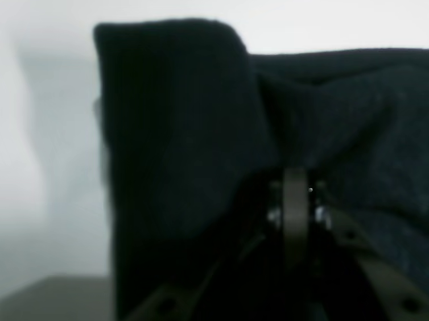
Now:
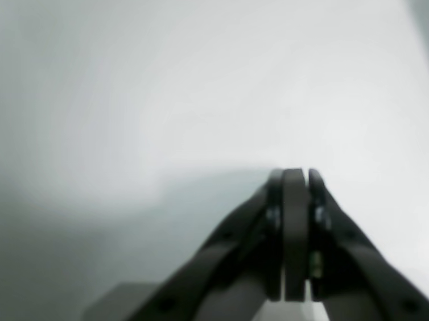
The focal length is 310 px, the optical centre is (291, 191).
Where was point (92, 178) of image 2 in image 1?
out of view
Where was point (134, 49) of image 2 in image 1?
out of view
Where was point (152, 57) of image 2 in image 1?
out of view
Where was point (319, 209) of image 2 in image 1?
on the gripper
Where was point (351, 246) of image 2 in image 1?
on the gripper
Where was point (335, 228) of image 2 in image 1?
on the gripper
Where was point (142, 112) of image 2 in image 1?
out of view
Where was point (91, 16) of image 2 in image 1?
out of view
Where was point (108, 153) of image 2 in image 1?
out of view
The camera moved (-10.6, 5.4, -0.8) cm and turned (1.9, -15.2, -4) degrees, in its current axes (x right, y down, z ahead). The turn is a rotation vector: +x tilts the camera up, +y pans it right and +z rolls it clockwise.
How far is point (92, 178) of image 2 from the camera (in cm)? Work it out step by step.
Same point in image 1: out of view, so can't triangulate
Depth by eye ≈ 12.0 cm
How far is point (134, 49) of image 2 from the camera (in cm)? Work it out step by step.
Same point in image 1: out of view, so can't triangulate
Depth by eye ≈ 12.3 cm
